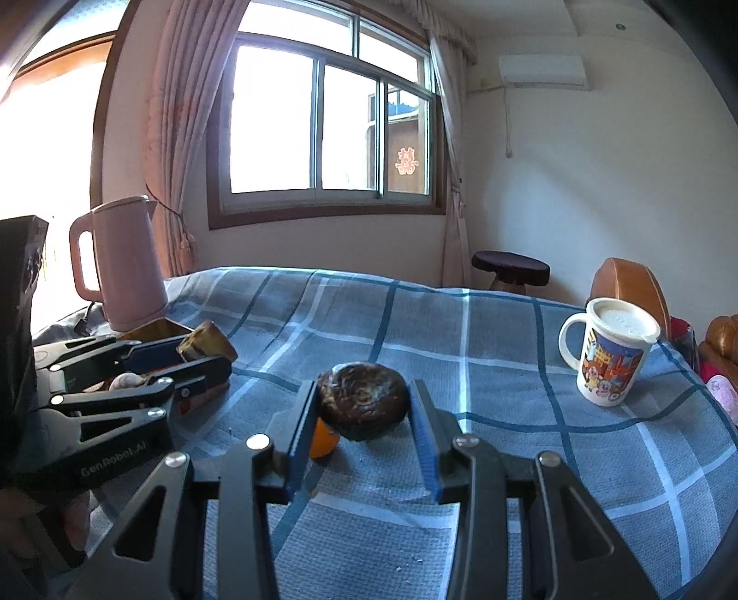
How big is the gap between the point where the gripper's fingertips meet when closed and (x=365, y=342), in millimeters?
216

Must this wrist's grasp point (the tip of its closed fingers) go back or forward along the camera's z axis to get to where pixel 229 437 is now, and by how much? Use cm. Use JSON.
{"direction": "forward", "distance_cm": 7.2}

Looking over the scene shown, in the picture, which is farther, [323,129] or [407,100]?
[407,100]

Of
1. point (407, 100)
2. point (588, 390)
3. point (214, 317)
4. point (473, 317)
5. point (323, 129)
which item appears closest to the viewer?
point (588, 390)

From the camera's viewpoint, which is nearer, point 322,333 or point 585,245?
point 322,333

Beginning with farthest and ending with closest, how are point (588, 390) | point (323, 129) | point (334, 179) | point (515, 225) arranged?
point (515, 225), point (334, 179), point (323, 129), point (588, 390)

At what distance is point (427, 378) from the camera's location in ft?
0.937

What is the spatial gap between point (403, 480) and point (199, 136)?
1228mm

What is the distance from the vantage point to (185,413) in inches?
8.53

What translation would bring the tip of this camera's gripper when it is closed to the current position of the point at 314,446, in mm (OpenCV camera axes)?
(-33, 55, 52)

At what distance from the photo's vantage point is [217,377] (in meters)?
0.147

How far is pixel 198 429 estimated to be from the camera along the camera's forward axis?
0.665ft

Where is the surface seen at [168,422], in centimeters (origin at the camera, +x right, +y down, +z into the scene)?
(-8.0, 4.4, 9.2)

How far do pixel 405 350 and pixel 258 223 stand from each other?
1152 millimetres

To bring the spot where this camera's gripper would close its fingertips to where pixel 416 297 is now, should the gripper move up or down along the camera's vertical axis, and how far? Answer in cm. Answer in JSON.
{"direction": "up", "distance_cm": 6.2}

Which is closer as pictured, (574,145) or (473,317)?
(473,317)

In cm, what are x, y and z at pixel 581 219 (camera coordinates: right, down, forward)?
(174.7, -75.7, 162.0)

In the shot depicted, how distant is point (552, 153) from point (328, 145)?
5.836ft

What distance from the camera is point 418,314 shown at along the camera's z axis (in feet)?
1.197

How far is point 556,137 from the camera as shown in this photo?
4.984 ft

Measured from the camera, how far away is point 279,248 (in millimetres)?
1351

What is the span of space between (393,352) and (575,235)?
2.279 m

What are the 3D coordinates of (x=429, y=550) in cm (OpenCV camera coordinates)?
(4.0, 13.7, 11.8)

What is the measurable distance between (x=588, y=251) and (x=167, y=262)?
8.849ft

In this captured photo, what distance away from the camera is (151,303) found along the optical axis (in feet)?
1.330

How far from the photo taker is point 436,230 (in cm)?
223.3

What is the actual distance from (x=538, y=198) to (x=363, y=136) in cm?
148.9
